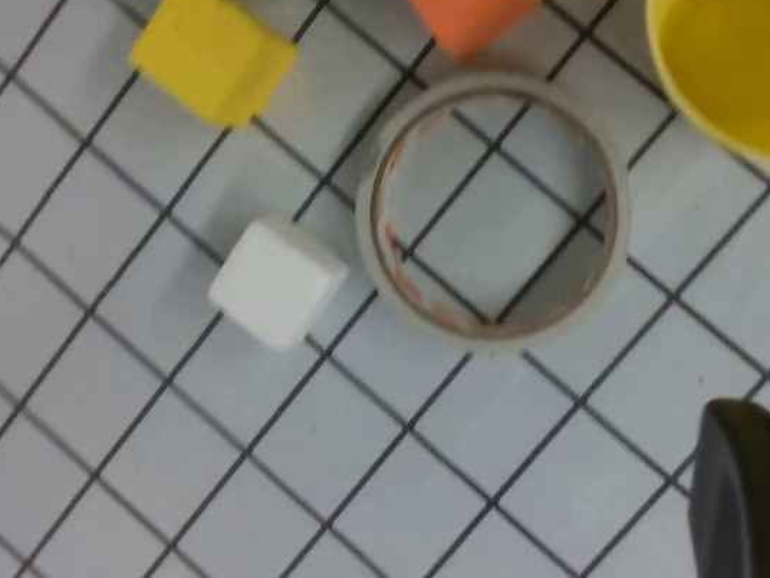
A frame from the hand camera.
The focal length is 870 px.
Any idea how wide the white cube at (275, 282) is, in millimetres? Around 39 mm, I'd say.
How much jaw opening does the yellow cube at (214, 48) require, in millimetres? About 46 mm.
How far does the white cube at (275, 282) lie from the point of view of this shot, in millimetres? Estimated at 299 mm.
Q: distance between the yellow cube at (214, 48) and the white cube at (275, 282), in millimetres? 81 mm
